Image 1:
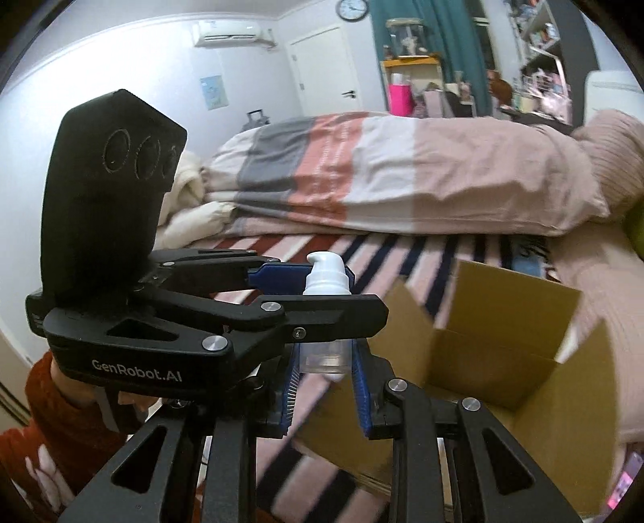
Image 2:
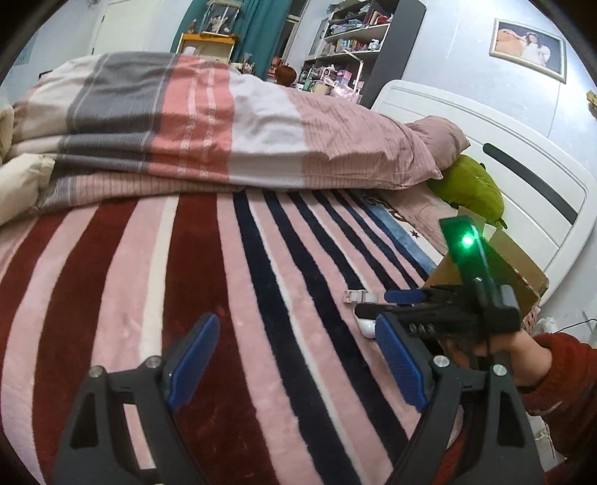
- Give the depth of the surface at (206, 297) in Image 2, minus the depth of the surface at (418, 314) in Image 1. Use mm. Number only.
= 35
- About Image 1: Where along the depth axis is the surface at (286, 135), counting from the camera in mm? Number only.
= 670
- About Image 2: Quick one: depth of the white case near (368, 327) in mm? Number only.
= 262
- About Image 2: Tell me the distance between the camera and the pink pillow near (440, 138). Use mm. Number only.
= 571
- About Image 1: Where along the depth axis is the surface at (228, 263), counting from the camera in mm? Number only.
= 136
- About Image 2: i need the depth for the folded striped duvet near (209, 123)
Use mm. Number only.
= 371
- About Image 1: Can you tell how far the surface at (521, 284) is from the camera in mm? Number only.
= 157
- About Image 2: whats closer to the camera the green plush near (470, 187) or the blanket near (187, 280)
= blanket
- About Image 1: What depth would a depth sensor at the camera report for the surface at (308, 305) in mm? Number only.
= 93
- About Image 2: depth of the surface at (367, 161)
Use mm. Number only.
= 530
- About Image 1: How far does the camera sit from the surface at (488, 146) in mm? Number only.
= 386
